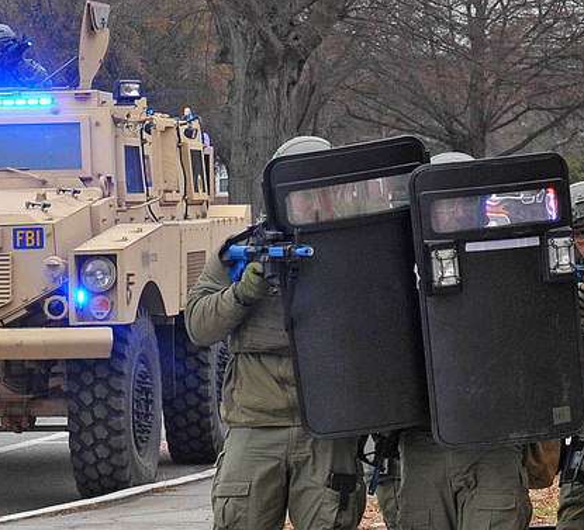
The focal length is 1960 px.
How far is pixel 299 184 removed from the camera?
5968 millimetres

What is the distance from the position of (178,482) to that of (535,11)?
32.2 metres

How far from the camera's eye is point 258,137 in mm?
28249

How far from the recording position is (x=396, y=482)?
20.7ft

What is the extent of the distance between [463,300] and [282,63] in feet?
72.8

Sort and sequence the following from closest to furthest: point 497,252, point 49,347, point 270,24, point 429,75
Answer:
point 497,252, point 49,347, point 270,24, point 429,75

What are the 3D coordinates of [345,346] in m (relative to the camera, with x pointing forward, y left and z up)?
(5.92, -0.16, -0.25)

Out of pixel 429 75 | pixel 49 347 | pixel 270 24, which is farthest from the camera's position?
pixel 429 75

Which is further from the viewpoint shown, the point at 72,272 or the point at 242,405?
the point at 72,272

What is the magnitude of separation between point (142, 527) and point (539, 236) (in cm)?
529

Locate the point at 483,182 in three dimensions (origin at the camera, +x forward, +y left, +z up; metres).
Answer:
(5.77, -0.56, 0.24)

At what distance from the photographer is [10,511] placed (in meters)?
12.1

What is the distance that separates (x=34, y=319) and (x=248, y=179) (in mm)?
16282

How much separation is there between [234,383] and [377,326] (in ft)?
1.79

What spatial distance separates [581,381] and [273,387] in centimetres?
94

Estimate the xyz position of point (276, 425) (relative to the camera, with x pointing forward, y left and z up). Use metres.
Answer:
(6.07, 0.05, -0.50)

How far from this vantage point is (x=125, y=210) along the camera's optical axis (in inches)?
517

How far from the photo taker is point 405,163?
595 centimetres

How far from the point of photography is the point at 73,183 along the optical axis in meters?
13.0

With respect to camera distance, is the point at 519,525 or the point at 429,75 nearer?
the point at 519,525

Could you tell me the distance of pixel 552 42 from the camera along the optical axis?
40.7m

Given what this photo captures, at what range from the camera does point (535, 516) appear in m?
10.2
